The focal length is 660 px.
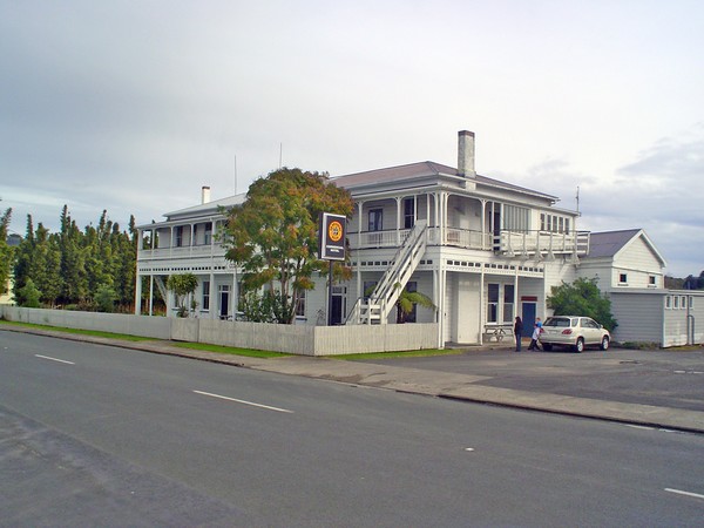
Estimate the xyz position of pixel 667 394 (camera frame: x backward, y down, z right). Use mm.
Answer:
(-15766, 3124, 7522)

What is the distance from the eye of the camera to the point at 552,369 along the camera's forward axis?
21375 millimetres

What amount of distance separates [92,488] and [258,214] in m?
20.9

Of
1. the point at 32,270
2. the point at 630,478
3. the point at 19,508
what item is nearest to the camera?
the point at 19,508

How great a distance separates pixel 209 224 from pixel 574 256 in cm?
2416

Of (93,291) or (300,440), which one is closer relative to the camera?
(300,440)

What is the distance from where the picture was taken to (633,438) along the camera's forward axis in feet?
35.4

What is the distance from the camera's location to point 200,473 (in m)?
7.61

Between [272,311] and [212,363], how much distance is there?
22.7ft

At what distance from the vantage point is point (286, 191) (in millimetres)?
27500

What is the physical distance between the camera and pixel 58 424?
10383mm

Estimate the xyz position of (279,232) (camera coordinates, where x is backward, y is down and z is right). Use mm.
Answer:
(-27578, -1299, -3014)

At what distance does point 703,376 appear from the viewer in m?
19.8

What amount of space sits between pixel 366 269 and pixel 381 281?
3549 millimetres

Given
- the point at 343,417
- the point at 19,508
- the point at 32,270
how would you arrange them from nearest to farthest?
the point at 19,508
the point at 343,417
the point at 32,270

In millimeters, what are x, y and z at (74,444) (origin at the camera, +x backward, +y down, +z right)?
(-9055, 2470, -3805)

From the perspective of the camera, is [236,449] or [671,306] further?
[671,306]

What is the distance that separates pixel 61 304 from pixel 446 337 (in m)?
49.3

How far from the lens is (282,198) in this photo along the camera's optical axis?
27531 mm

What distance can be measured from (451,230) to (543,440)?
20377 millimetres

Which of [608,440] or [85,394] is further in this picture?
[85,394]

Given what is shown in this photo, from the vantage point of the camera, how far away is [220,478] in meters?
7.42

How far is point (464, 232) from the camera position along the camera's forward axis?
104ft
